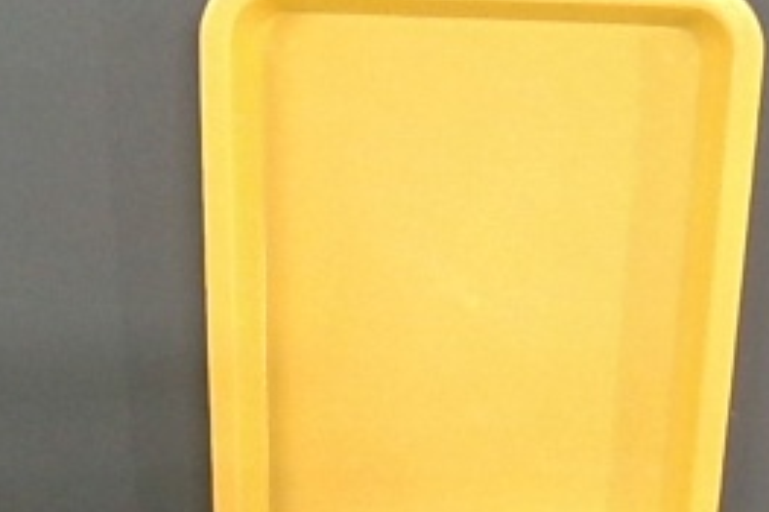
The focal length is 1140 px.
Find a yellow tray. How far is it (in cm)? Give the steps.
Location: (478, 177)
Endpoints: (209, 282), (738, 299)
Size in pixels = sqrt((738 - 209)^2 + (299 - 282)^2) = 529 px
Real size: about 26.3 cm
Distance from the camera = focal length * real size / size in pixels = 1140 * 26.3 / 529 = 56.7 cm
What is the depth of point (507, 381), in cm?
60.4
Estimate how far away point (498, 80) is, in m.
0.560
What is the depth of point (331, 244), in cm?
58.2
